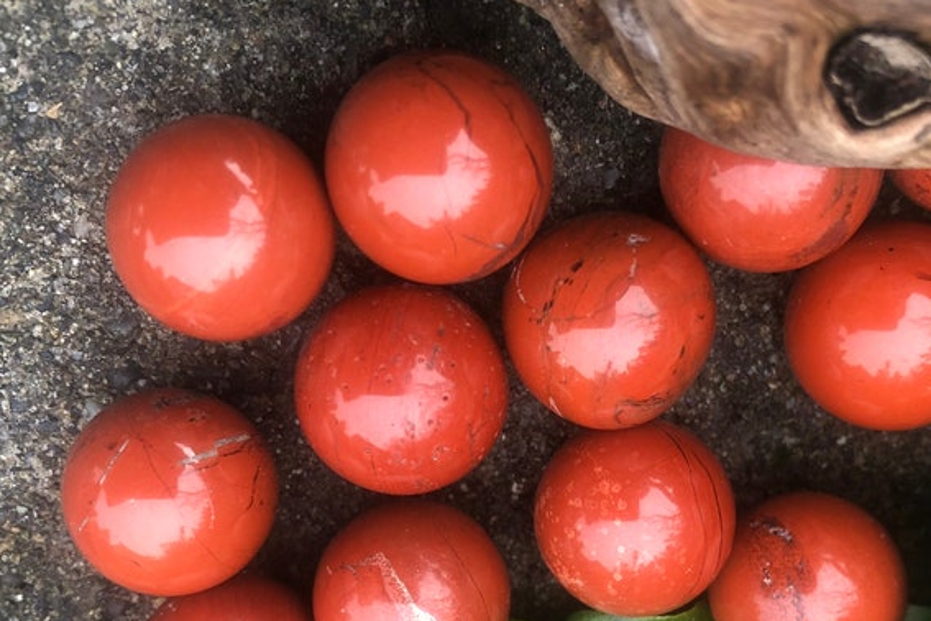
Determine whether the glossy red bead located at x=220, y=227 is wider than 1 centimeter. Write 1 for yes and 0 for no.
1
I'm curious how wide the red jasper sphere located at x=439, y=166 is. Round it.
2 centimeters
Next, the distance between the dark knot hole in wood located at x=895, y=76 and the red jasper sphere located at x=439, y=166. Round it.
4 centimeters
